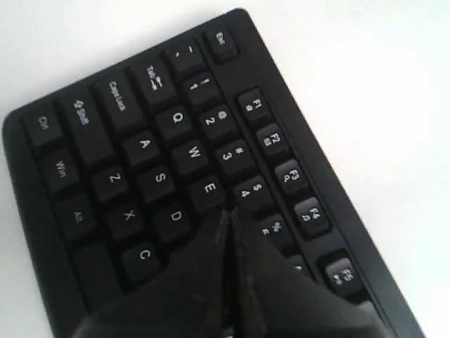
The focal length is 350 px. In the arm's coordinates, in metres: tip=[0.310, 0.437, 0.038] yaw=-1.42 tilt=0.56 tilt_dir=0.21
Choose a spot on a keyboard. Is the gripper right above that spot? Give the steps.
Keyboard: at (190, 128)
Going straight down, the gripper lands at: (229, 247)
Error right in the image: about -0.018 m
Error up in the image: about 0.054 m
Image right, in the arm's axes = (cos(yaw), sin(yaw)) = (cos(-1.42), sin(-1.42)) = (0.150, -0.989)
Image up, in the arm's axes = (-sin(yaw), cos(yaw)) = (0.989, 0.150)
Move = error right * image right + error up * image up = -0.018 * (0.150, -0.989) + 0.054 * (0.989, 0.150) = (0.051, 0.026) m
Goal = tip + move = (0.310, 0.437) + (0.051, 0.026) = (0.361, 0.463) m
Distance to move = sqrt(0.051^2 + 0.026^2) = 0.057 m
Lined up (within 0.02 m)? 0.057 >= 0.02, so no
